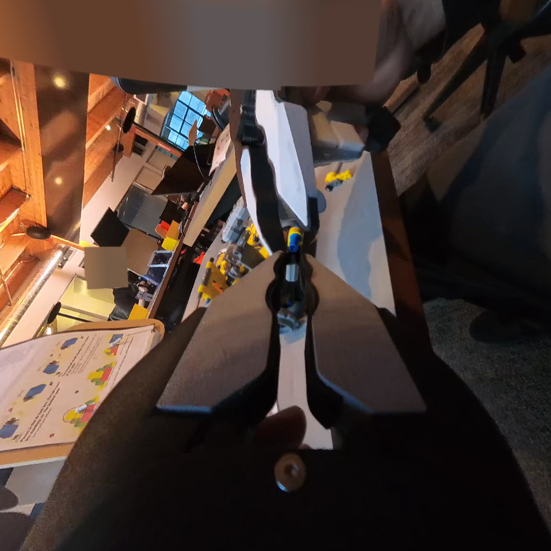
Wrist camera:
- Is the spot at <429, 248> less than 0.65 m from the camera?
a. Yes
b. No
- a
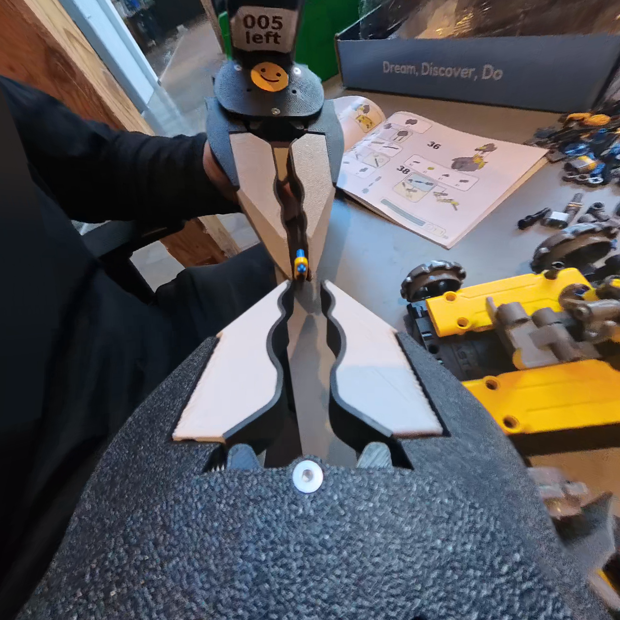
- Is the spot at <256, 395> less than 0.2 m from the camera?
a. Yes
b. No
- a
